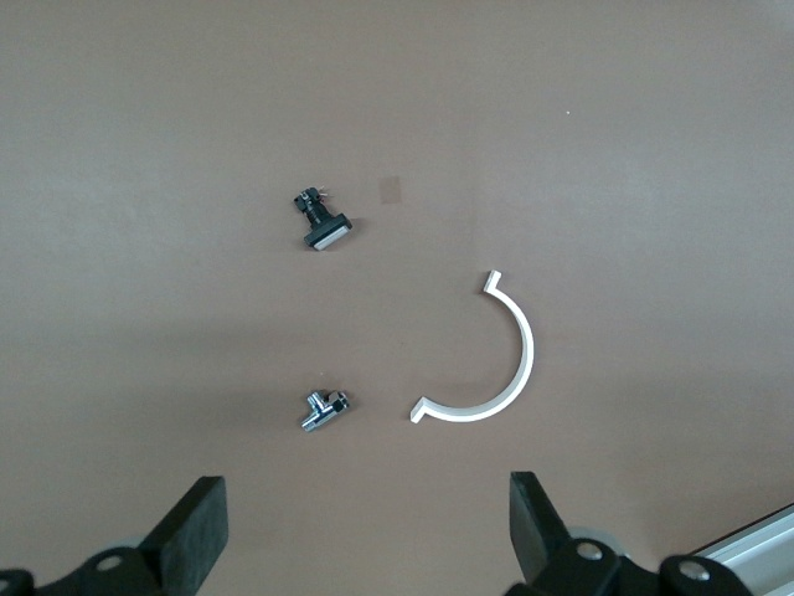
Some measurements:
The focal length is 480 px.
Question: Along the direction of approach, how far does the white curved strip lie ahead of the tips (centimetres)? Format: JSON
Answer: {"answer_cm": 37.7}

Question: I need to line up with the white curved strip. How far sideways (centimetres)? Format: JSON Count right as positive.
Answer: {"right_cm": 3.8}

